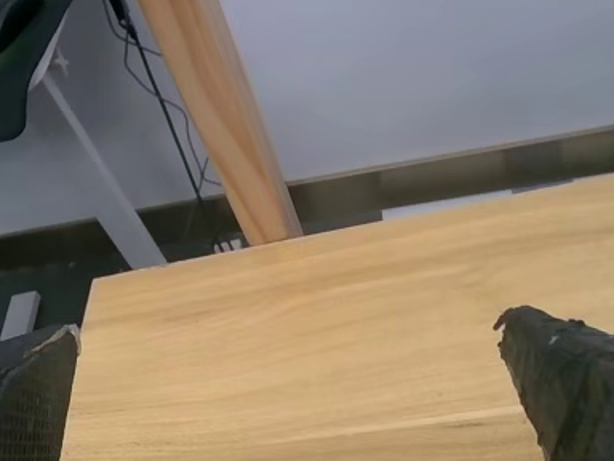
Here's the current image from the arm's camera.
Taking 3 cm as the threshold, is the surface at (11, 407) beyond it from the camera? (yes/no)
yes
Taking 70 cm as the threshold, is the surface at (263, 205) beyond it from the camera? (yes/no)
no
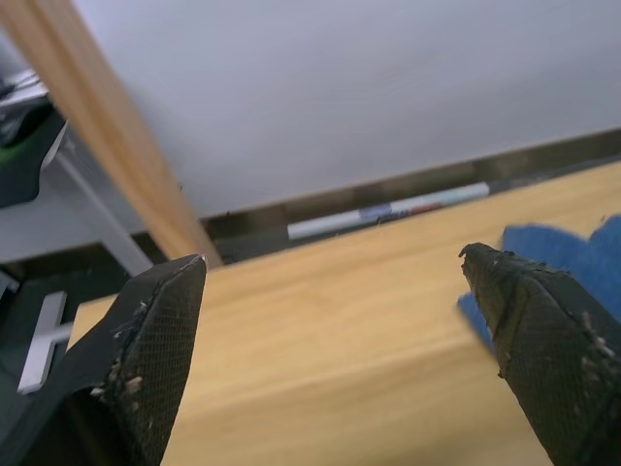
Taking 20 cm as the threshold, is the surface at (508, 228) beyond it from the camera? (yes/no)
yes
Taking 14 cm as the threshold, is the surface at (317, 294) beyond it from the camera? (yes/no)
yes
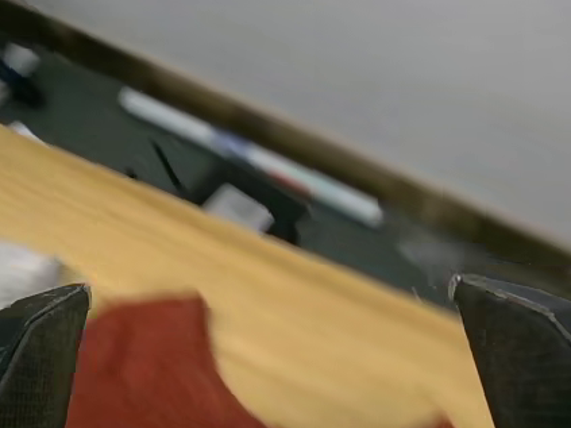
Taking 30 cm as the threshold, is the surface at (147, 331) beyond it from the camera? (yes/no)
no
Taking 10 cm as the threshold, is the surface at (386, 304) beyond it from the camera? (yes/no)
yes
